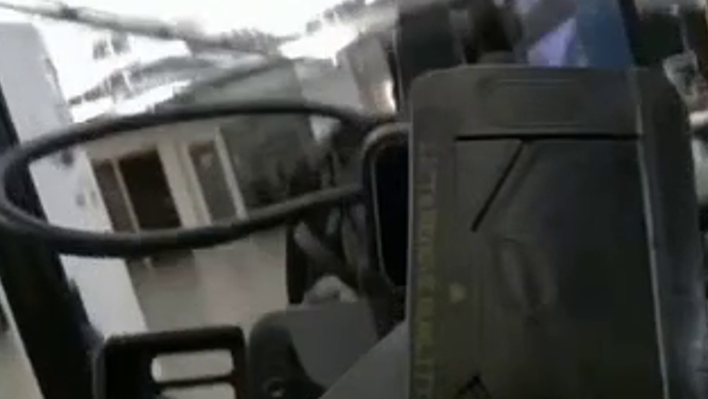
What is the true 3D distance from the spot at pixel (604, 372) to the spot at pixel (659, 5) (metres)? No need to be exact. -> Roughly 5.10m.
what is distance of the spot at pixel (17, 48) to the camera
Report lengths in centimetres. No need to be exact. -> Roughly 389cm.
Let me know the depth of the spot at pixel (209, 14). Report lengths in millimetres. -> Roughly 4177mm.
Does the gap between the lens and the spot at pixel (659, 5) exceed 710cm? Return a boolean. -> False
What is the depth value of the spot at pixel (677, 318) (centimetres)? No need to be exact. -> Roughly 7cm.
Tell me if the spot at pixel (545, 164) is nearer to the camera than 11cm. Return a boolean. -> True
